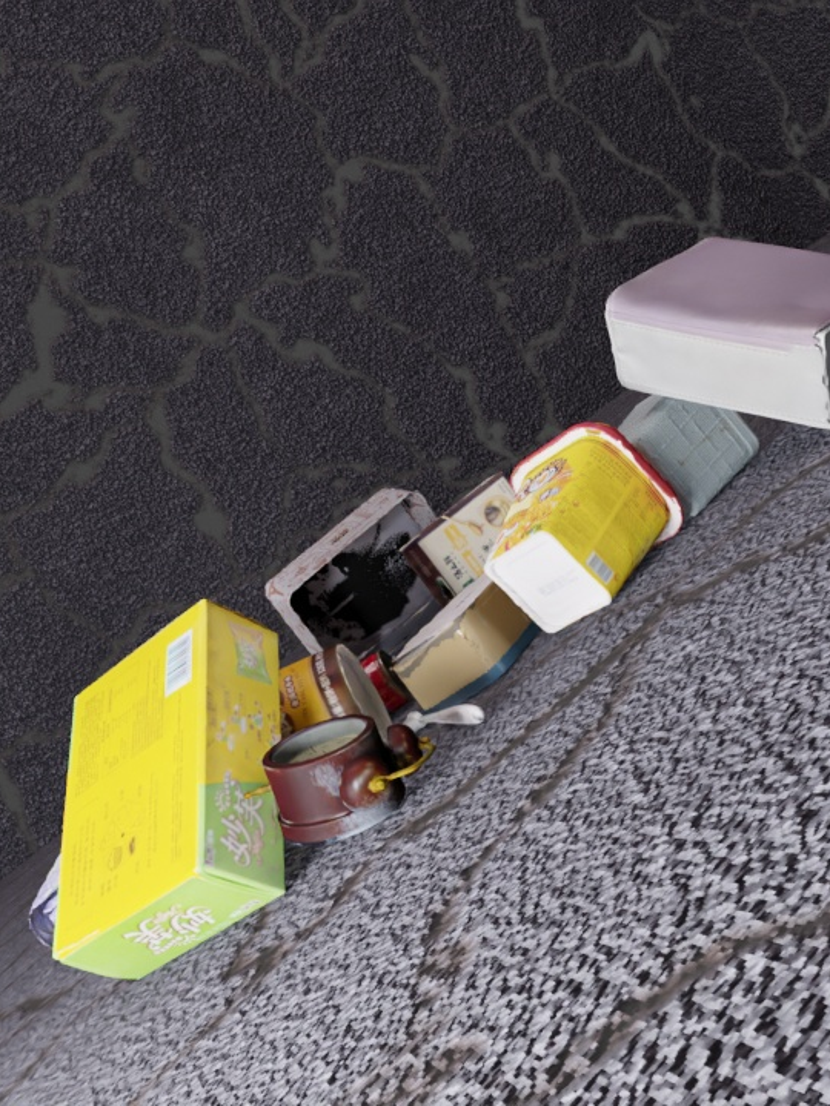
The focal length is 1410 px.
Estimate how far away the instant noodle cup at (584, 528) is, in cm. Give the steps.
Opposite edges: (641, 455), (505, 592)
Physical span ≈ 14.5 cm
Span in pixels = √((641 - 505)² + (592 - 455)²) = 193 px
Depth = focal length · physical span / span in pixels = 1410 · 14.5 / 193 = 105.9 cm
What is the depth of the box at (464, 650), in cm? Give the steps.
Opposite edges: (414, 699), (515, 604)
Physical span ≈ 11.0 cm
Span in pixels = √((515 - 414)² + (699 - 604)²) = 139 px
Depth = focal length · physical span / span in pixels = 1410 · 11.0 / 139 = 111.6 cm
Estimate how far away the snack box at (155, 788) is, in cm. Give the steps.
Opposite edges: (191, 606), (162, 966)
Physical span ≈ 24.4 cm
Span in pixels = √((191 - 162)² + (966 - 606)²) = 361 px
Depth = focal length · physical span / span in pixels = 1410 · 24.4 / 361 = 95.3 cm
